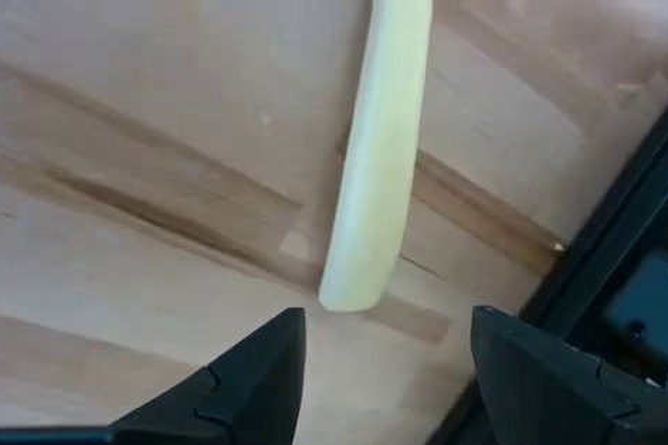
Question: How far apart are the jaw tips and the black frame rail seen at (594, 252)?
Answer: Around 8.9 cm, I'd say.

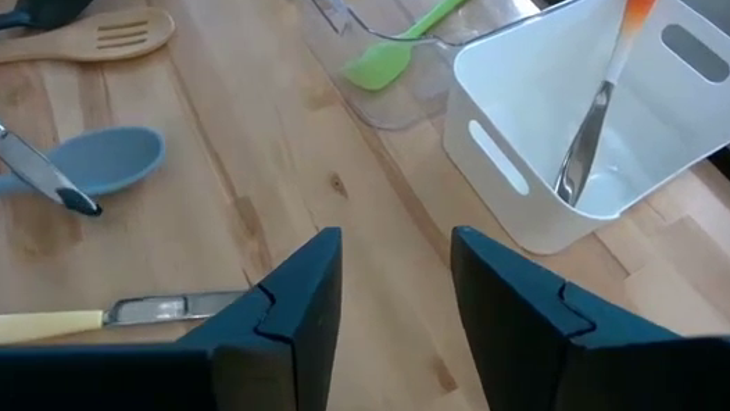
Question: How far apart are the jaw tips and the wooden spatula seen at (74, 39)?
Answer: Around 39.6 cm, I'd say.

